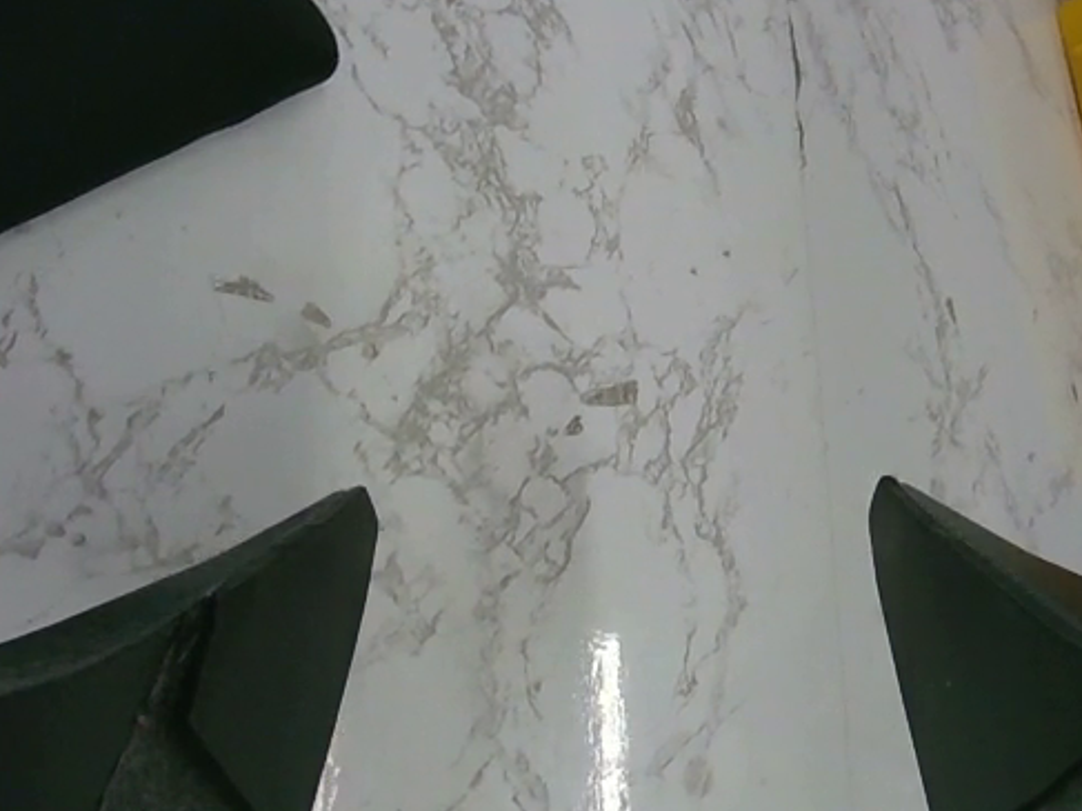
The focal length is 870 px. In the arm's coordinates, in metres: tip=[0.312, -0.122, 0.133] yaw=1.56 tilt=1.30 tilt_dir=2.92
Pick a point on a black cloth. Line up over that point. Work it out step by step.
Black cloth: at (105, 14)
Spot straight below the gripper: (359, 589)
Error right in the picture ≈ -0.088 m
Error up in the picture ≈ 0.129 m
Picture right, in the arm's axes = (cos(yaw), sin(yaw)) = (cos(1.56), sin(1.56)) = (0.011, 1.000)
Picture up, in the arm's axes = (-sin(yaw), cos(yaw)) = (-1.000, 0.011)
Move = error right × picture right + error up × picture up = -0.088 × (0.011, 1.000) + 0.129 × (-1.000, 0.011) = (-0.130, -0.087) m
New position = tip + move = (0.312, -0.122) + (-0.130, -0.087) = (0.182, -0.209) m
Distance to move = √((-0.130)² + (-0.087)²) = 0.156 m
Already lined up (within 0.02 m)? 0.156 ≥ 0.02, so no
